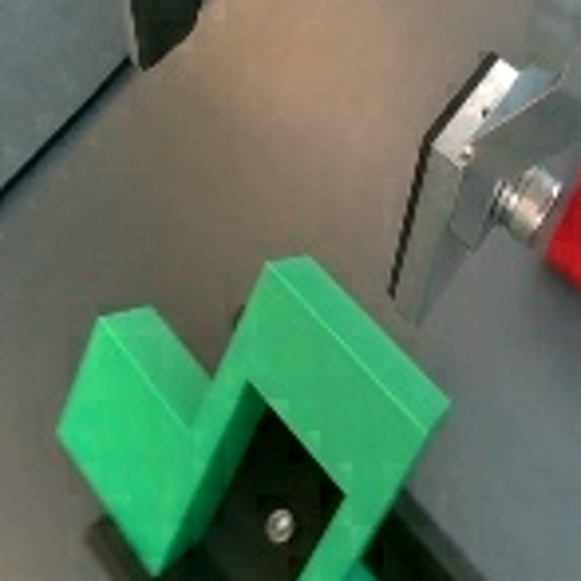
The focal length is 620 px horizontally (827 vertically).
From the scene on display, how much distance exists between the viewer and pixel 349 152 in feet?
1.044

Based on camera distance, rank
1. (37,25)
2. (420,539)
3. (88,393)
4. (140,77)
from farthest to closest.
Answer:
(140,77)
(37,25)
(88,393)
(420,539)

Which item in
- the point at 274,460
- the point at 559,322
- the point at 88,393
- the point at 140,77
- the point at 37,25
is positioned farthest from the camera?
the point at 140,77

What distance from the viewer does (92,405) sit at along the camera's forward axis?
9.10 inches

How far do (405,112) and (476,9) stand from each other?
0.067m

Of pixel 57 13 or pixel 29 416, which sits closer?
pixel 29 416

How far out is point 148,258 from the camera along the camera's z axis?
0.989 ft

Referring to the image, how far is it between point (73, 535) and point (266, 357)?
0.408ft

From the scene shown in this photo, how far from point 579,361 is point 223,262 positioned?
163 millimetres

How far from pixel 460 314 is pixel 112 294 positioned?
0.538 ft

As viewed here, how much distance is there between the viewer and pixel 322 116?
326 mm

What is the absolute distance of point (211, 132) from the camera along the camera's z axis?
325 millimetres

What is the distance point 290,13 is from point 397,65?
0.214 ft

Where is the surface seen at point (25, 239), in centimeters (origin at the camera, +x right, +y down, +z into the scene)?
(-13.6, -2.0, 30.8)

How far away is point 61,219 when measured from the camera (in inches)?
12.24

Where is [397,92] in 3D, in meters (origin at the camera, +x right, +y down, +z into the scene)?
(0.056, -0.079, 0.329)

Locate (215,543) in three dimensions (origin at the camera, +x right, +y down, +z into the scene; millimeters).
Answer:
(-31, 77, 250)

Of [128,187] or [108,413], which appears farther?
[128,187]

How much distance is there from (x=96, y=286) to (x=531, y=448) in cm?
20.5

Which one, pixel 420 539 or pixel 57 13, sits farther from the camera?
pixel 57 13

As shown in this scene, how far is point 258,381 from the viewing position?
196mm

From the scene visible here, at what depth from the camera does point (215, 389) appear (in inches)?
8.05

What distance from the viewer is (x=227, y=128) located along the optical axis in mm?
325
